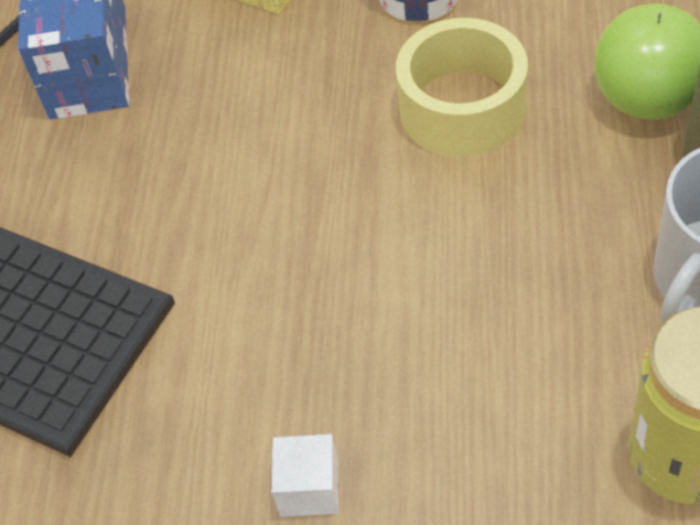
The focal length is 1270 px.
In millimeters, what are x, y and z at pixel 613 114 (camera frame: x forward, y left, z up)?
(947, -198, 112)

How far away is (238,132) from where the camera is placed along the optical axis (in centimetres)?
97.2

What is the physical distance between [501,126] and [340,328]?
0.637ft

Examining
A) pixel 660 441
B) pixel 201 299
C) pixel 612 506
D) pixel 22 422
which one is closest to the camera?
pixel 660 441

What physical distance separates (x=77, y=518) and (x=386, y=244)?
281mm

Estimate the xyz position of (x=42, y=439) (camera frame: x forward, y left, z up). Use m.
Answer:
(0.822, 0.199, -0.114)

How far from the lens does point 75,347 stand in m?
0.857

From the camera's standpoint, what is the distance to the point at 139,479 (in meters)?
0.812

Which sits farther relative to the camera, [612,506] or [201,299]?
[201,299]

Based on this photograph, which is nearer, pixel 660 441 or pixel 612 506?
pixel 660 441

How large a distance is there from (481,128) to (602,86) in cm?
9.5

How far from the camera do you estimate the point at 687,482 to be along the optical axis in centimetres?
73.7

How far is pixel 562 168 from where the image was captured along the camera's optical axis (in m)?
0.923

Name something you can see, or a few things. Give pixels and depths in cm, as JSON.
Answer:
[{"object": "box", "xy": [75, 53], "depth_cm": 94.4}, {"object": "block", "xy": [305, 475], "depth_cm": 76.2}]

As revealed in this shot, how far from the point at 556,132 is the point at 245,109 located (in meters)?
0.240

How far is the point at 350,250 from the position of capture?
2.948 feet

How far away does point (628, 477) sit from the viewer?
78.0 centimetres

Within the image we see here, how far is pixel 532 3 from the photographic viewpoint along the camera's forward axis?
1022 millimetres
